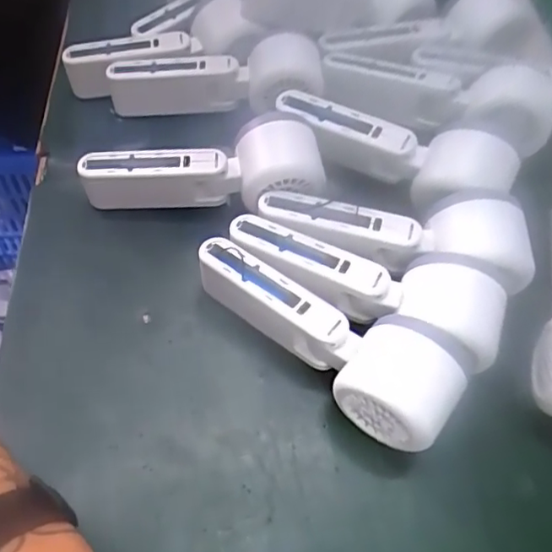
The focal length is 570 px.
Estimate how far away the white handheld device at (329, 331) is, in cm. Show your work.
Edges: (198, 256), (447, 418)
Actual size ≈ 17.4 cm
Size in the image = √((447 − 198)² + (418 − 256)²) = 297 px
Distance from the camera = focal length × actual size ÷ size in the image = 570 × 17.4 ÷ 297 = 33.4 cm
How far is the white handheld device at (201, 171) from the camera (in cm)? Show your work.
Edges: (87, 199), (318, 148)
Actual size ≈ 16.3 cm
Size in the image = √((318 − 87)² + (199 − 148)²) = 237 px
Distance from the camera = focal length × actual size ÷ size in the image = 570 × 16.3 ÷ 237 = 39.2 cm
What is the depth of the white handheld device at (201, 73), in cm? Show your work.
Edges: (112, 101), (320, 65)
Actual size ≈ 16.8 cm
Size in the image = √((320 − 112)² + (101 − 65)²) = 211 px
Distance from the camera = focal length × actual size ÷ size in the image = 570 × 16.8 ÷ 211 = 45.4 cm
